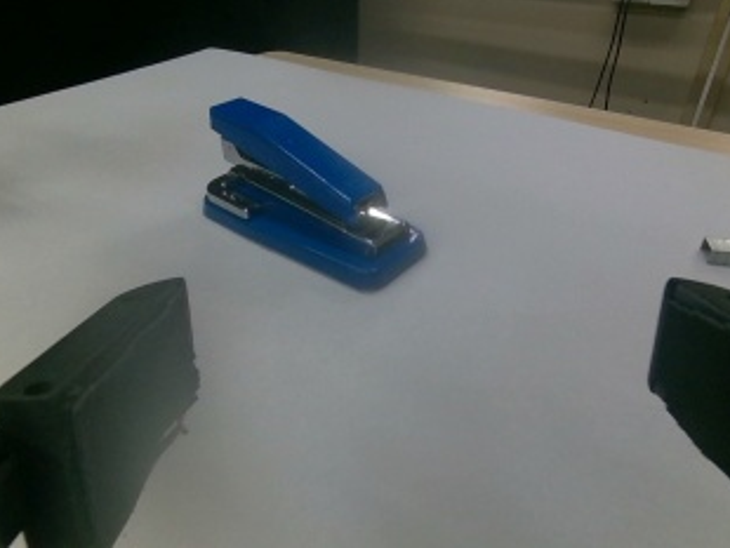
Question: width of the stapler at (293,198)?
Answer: Maybe 0.058 meters.

